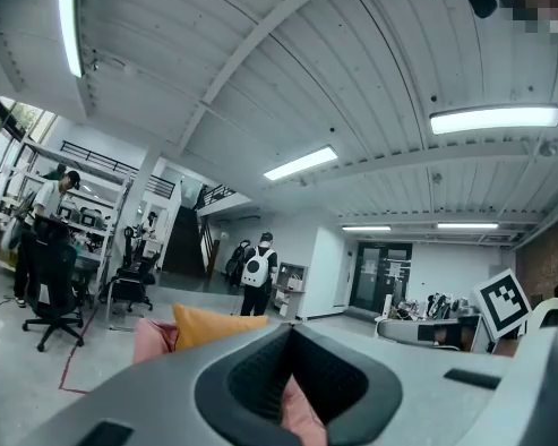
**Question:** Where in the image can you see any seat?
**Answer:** x=154, y=342

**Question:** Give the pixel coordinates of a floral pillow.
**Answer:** I don't see the floral pillow anywhere in the frame.

